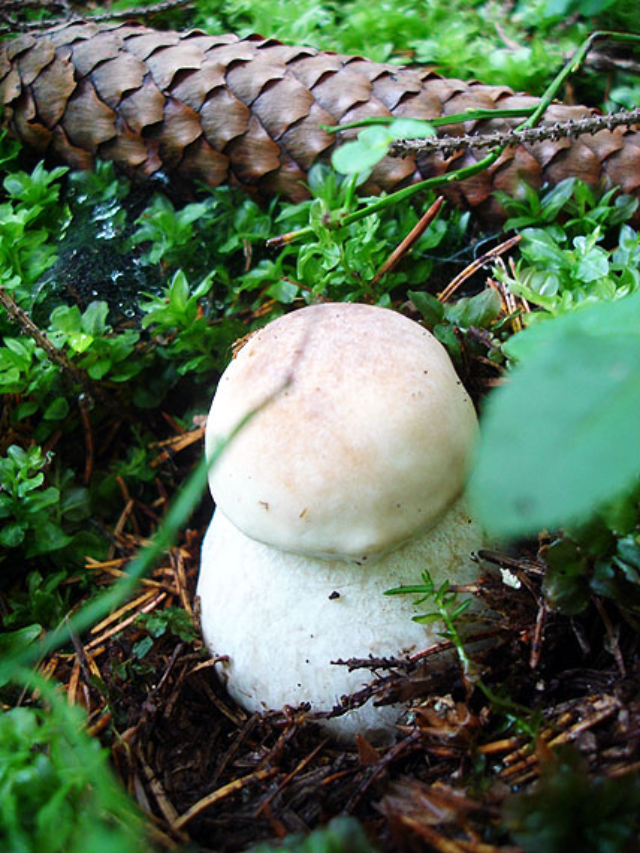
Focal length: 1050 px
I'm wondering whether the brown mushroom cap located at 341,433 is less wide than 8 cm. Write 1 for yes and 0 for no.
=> 1
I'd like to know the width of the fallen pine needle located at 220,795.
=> A gripper closing on the fallen pine needle located at 220,795 needs an opening of about 0.2 cm.
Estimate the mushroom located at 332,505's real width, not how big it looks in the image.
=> The real width of the mushroom located at 332,505 is roughly 4.5 cm.
